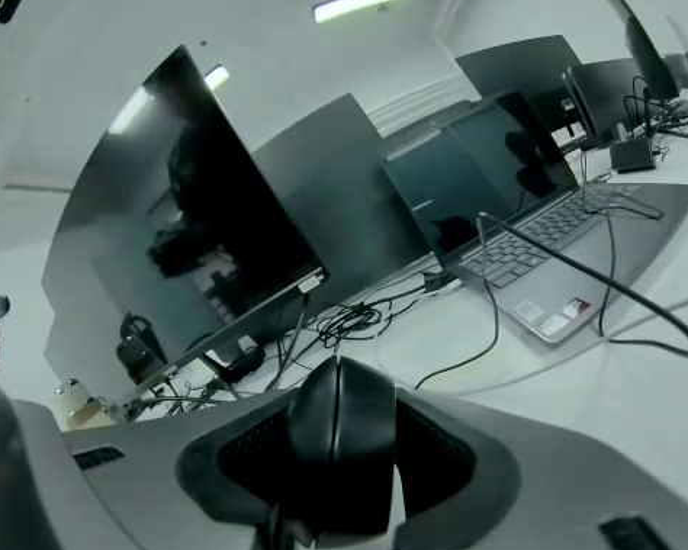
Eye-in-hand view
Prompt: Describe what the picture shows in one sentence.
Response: A wide-angle view over a dark gripper shows a white desk with a laptop, several monitors and tangled black cables.

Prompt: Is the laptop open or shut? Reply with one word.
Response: Open

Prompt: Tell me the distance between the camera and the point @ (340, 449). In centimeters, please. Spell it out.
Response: seven centimetres

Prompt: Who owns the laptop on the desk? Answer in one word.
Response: Unknown

